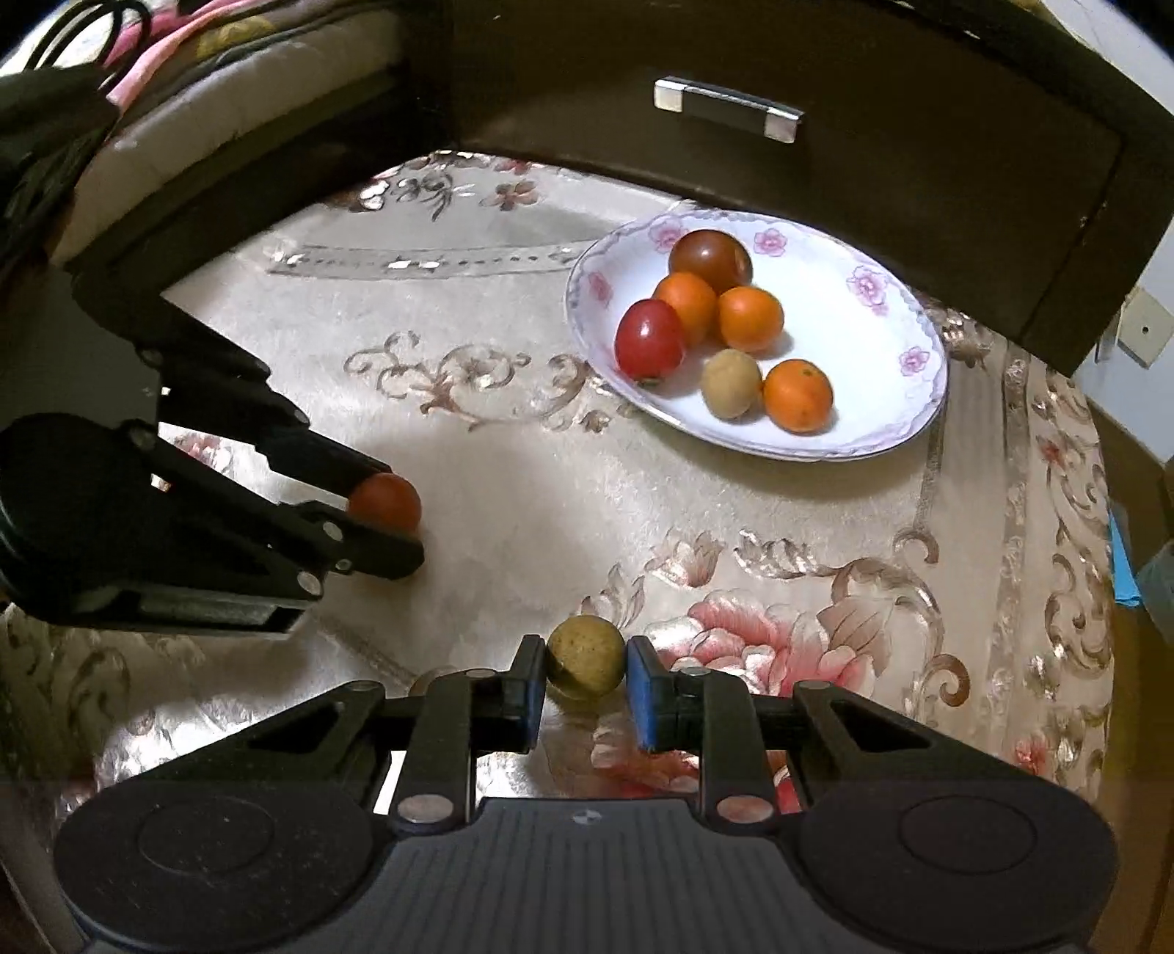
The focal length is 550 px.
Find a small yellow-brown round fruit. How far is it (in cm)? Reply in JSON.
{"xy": [585, 655], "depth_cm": 13.3}
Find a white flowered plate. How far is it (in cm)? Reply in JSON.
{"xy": [866, 323], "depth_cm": 24.6}
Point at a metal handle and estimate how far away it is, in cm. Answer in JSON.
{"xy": [727, 108], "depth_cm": 24.3}
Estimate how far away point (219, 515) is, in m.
0.109
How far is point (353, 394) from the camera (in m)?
0.240
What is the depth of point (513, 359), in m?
0.251
